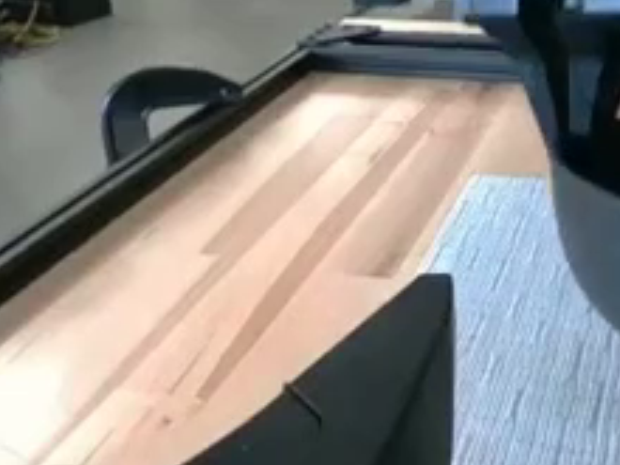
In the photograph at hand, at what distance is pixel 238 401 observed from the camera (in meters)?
0.415

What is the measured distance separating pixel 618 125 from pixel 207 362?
0.715ft

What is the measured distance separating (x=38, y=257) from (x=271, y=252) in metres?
0.127

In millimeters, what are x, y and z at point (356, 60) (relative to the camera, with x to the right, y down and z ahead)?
(44, -157, 835)

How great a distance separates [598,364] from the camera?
40.1 cm

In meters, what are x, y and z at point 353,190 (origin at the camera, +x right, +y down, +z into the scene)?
(0.030, -0.028, 0.601)

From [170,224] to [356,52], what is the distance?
327mm

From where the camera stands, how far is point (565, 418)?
375 mm

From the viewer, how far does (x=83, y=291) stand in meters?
0.516

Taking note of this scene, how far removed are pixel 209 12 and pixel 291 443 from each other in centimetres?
504.0

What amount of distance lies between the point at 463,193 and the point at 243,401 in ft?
0.746

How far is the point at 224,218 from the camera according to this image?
58.1 centimetres

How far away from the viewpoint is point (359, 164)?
0.634 metres

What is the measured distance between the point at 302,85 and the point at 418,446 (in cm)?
74.1

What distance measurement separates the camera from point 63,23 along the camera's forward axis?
478.9 cm

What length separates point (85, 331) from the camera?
1.577 ft

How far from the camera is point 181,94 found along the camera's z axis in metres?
0.724

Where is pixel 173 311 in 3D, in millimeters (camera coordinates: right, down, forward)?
(-67, 39, 490)
